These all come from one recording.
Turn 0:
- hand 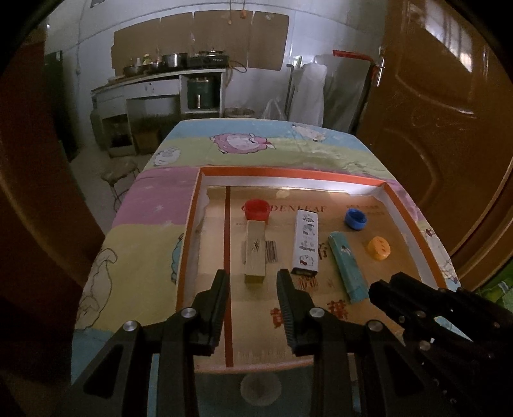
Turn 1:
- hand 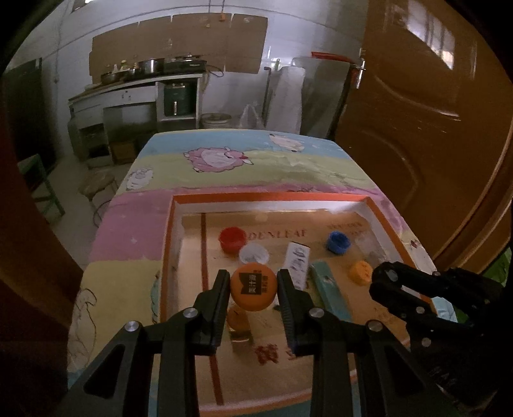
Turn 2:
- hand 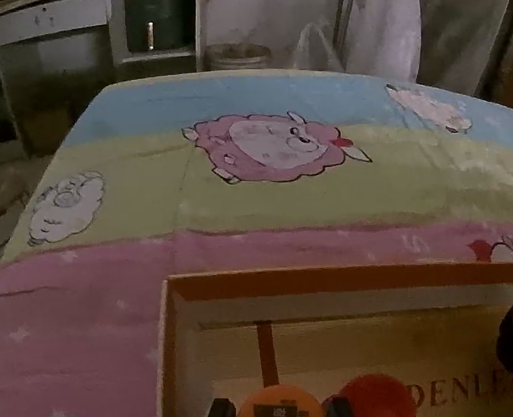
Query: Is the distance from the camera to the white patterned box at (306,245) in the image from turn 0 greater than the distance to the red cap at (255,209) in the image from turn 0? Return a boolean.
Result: False
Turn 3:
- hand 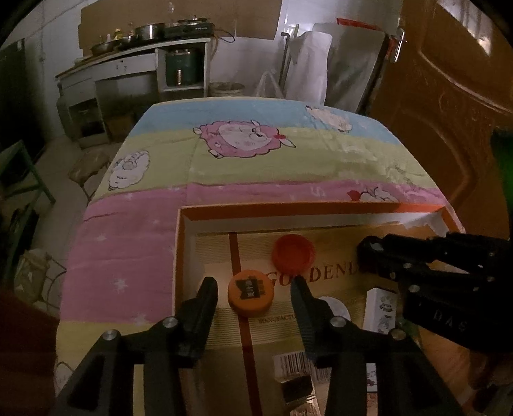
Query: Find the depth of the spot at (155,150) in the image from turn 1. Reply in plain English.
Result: The spot at (155,150) in the image from turn 1 sits about 37.2 cm away.
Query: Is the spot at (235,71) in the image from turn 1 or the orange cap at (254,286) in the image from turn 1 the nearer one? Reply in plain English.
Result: The orange cap at (254,286) in the image from turn 1 is the nearer one.
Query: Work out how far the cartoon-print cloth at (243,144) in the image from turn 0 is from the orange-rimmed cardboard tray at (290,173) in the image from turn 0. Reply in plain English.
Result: About 16.0 cm apart.
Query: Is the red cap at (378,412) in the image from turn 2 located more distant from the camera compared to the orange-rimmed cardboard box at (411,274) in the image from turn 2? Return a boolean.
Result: False
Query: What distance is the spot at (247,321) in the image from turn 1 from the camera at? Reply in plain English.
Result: I'd estimate 15.0 cm.
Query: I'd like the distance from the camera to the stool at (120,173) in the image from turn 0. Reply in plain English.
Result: The stool at (120,173) in the image from turn 0 sits about 91.7 cm away.
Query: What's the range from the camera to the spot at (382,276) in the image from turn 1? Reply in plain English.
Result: The spot at (382,276) in the image from turn 1 sits about 12.9 cm away.
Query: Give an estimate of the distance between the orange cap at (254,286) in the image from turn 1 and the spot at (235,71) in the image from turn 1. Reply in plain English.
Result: The distance is about 201.0 cm.
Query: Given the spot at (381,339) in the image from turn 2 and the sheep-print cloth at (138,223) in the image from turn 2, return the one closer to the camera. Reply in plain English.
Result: The spot at (381,339) in the image from turn 2 is nearer.
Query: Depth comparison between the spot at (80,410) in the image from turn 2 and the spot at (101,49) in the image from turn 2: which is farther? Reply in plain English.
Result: The farther one is the spot at (101,49) in the image from turn 2.
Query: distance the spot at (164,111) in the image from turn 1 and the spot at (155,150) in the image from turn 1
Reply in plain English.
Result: Looks like 128.6 cm.
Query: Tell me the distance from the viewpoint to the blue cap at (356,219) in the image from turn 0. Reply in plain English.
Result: Maybe 22.9 cm.
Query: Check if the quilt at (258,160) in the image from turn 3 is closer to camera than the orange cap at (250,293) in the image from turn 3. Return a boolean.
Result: False
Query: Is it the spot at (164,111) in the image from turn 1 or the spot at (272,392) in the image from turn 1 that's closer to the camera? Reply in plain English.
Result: That would be the spot at (272,392) in the image from turn 1.
